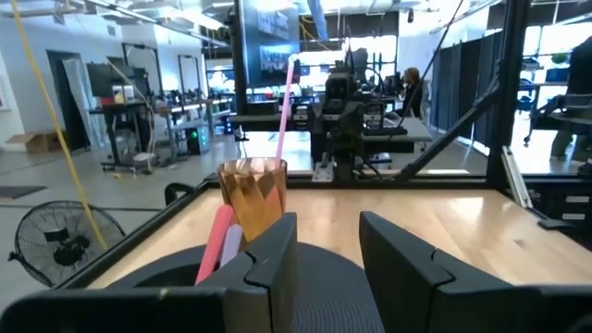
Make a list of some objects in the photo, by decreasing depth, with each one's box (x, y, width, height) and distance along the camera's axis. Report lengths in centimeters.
- cardboard box: [6, 130, 55, 24], 506.1 cm
- black folding screen: [429, 32, 72, 114], 474.4 cm
- black standing desk: [89, 103, 58, 66], 399.1 cm
- large monitor: [86, 63, 62, 34], 395.8 cm
- black fan: [8, 201, 117, 86], 149.6 cm
- large monitor: [238, 0, 62, 87], 136.3 cm
- black round mat: [109, 243, 275, 90], 37.2 cm
- copper faceted cup: [217, 157, 70, 84], 35.9 cm
- pink marker: [195, 204, 39, 81], 34.3 cm

